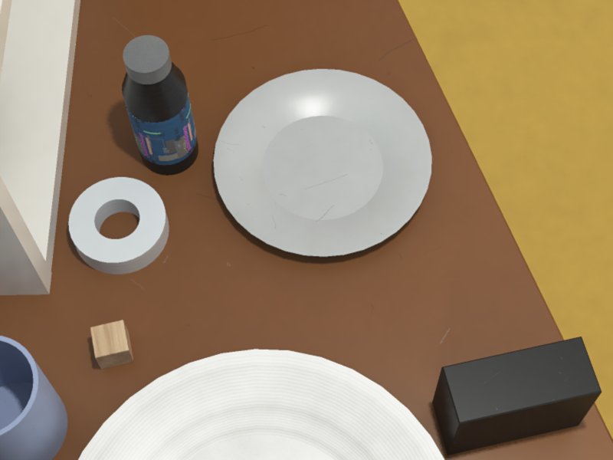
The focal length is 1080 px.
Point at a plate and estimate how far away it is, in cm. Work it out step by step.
Location: (322, 162)
Edges: (214, 157), (430, 167)
Span in the image = √((430 - 214)² + (167 - 157)²) = 216 px
Real span ≈ 15.7 cm
Depth = focal length · real span / span in the image = 1080 · 15.7 / 216 = 78.5 cm
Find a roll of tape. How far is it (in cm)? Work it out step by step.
Location: (109, 204)
Edges: (73, 241), (165, 210)
Span in the image = √((165 - 73)² + (241 - 210)²) = 97 px
Real span ≈ 6.7 cm
Depth = focal length · real span / span in the image = 1080 · 6.7 / 97 = 74.6 cm
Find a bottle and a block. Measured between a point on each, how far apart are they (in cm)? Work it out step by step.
Bottle: pixel (158, 106), depth ≈ 72.1 cm
Block: pixel (112, 344), depth ≈ 71.2 cm
Gap across the image ≈ 16.0 cm
Depth gap = 72.1 - 71.2 = 0.9 cm
Total distance = √(gap across the image² + depth gap²) = √(16.0² + 0.9²) = 16.0 cm
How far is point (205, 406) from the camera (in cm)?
70.3
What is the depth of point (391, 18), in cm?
86.0
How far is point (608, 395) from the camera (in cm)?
147.0
